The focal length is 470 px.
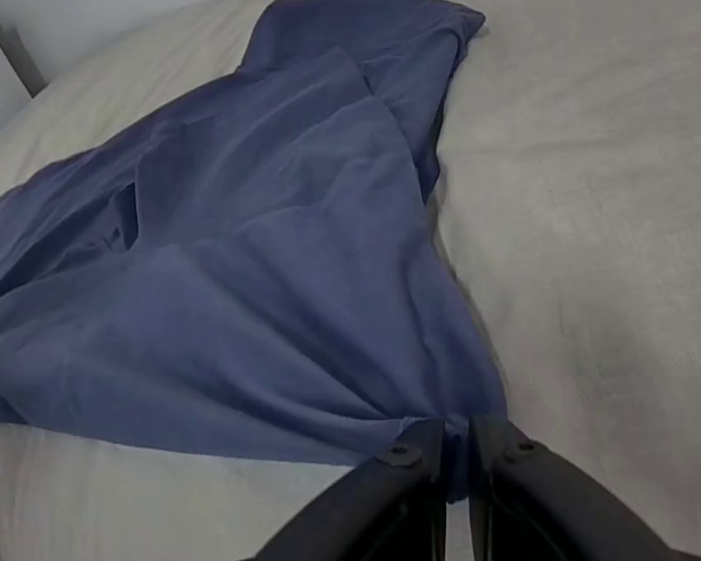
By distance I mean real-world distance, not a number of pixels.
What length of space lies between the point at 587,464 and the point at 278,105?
0.279 meters

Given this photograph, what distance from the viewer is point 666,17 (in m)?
0.243

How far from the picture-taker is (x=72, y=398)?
0.226m

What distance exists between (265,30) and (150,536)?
373 millimetres

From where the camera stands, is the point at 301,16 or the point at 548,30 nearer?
the point at 548,30

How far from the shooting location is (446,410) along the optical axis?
0.497 ft

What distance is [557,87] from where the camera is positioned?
0.787 feet

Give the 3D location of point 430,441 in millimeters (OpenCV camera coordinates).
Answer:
(17, 36, 100)

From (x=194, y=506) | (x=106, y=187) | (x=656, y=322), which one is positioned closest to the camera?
(x=656, y=322)

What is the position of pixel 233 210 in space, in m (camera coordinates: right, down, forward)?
(-0.067, -0.038, 0.263)

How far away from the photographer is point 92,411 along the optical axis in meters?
0.219

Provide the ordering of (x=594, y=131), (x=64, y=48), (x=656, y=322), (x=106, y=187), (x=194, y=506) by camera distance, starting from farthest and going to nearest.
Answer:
(x=64, y=48)
(x=106, y=187)
(x=594, y=131)
(x=194, y=506)
(x=656, y=322)

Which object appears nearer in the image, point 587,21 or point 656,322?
point 656,322

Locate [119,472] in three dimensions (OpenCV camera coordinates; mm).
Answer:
(-118, 95, 208)

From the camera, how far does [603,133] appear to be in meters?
0.204

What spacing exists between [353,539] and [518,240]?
0.496 feet

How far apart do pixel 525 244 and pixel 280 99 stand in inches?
8.51

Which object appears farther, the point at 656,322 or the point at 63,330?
the point at 63,330

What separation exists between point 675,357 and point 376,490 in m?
0.116

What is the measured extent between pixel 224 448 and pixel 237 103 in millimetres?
265

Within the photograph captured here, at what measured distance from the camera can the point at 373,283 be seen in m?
0.186

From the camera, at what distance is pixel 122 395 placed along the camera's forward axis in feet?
0.690

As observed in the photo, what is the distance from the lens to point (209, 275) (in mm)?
224
